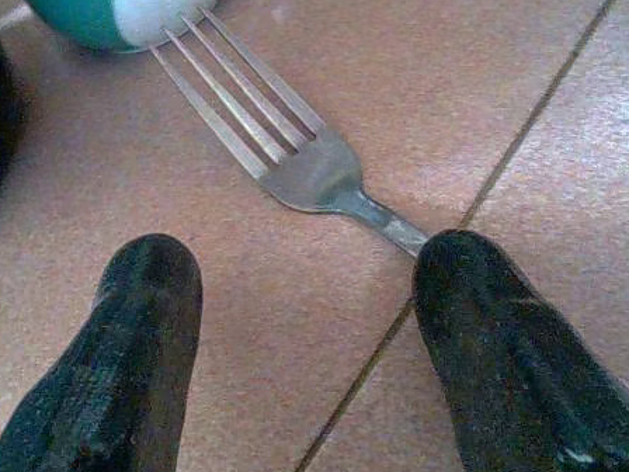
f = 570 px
Question: Judging from the image, how far is the metal fork at x=313, y=174 from the point at x=58, y=106?
Answer: approx 10.0cm

Question: From where this photo was taken, how far away is the metal fork at x=313, y=174?
Answer: It's roughly 13.5cm from the lens.

Question: What's the camera depth reading for the point at x=570, y=42?
Answer: About 13.4cm.

